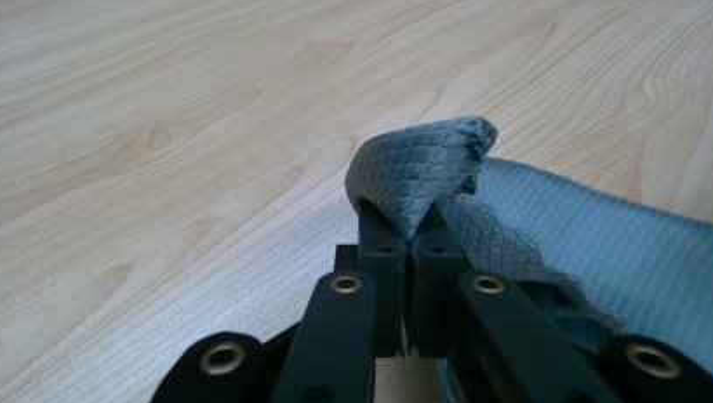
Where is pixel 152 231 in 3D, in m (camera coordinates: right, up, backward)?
(-0.088, -0.013, -0.162)

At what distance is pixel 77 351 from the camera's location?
136 millimetres

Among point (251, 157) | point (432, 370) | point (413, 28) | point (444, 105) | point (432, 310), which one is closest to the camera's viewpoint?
point (432, 310)

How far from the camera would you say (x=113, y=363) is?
134mm

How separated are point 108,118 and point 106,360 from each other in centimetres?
12.3

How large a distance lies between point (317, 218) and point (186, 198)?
0.198ft

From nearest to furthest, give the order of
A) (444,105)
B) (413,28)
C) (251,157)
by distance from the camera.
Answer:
1. (251,157)
2. (444,105)
3. (413,28)

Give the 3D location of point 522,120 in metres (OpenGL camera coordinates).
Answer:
(0.092, 0.045, -0.208)

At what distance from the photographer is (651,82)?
0.23m

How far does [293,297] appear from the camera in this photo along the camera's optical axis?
0.492 ft

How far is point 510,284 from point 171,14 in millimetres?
268

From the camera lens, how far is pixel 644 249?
165 mm

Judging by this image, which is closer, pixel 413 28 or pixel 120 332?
pixel 120 332

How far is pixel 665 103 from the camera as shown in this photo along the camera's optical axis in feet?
0.72

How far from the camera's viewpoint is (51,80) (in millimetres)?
208

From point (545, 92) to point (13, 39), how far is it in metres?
0.32

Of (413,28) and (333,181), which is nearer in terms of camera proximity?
(333,181)

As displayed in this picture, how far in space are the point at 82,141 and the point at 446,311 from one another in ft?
0.64

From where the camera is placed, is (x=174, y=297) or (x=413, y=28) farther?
(x=413, y=28)

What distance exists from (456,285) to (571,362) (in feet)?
0.08

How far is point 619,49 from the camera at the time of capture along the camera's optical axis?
9.71 inches

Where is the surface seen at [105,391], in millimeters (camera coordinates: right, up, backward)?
(-87, -66, -129)

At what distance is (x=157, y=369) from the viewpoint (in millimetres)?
134
